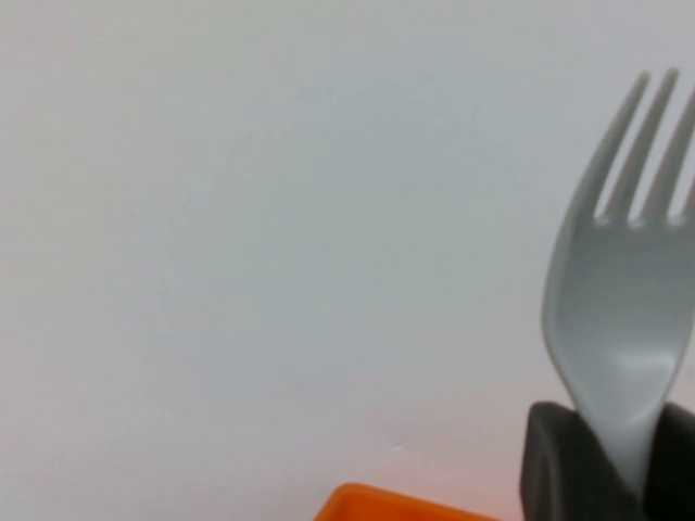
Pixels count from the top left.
Comparing the spot at pixel (26, 488) with the spot at pixel (545, 415), the nearer to the camera is the spot at pixel (545, 415).
The range from the camera to the spot at pixel (159, 502) is 18.2 inches.
Looking through the camera, the spot at pixel (48, 462) is about 18.7 inches away.
